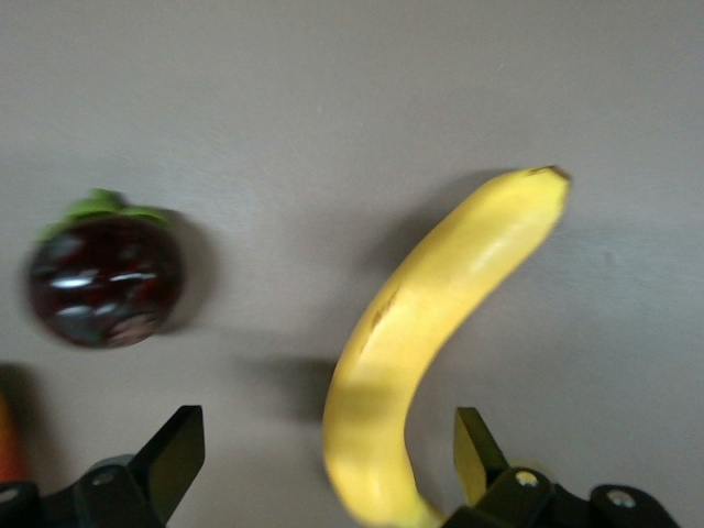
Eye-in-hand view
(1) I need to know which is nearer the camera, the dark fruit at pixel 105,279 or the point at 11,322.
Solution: The dark fruit at pixel 105,279 is the nearer one.
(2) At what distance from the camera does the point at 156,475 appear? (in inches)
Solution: The depth is 4.6 inches.
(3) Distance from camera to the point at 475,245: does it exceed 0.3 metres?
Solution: No
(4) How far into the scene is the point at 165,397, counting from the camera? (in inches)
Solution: Approximately 8.6 inches.
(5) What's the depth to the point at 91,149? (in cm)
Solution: I'd estimate 20.6 centimetres.
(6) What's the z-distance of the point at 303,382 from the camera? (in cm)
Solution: I'd say 21.8 centimetres.
